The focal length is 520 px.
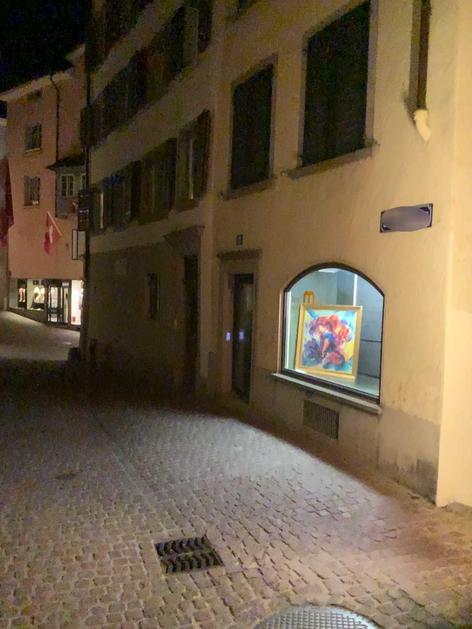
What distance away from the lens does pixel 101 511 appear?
13.8 feet

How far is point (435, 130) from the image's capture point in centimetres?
451

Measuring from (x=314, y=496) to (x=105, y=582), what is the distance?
2.02 meters

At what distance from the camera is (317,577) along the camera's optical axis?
3242mm

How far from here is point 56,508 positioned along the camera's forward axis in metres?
4.19

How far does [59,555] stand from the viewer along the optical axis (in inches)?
137

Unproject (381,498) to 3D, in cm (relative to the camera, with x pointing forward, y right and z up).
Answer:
(460, 128, -168)

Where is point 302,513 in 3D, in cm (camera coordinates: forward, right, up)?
(420, 54, -166)

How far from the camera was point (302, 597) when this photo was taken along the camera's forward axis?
3031mm

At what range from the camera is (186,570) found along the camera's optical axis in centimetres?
337

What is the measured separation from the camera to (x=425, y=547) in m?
3.68

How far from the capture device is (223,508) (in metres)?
4.30

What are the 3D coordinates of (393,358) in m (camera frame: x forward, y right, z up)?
(4.82, 1.46, -0.47)

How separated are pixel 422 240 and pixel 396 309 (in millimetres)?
655

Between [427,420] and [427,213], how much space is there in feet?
5.94
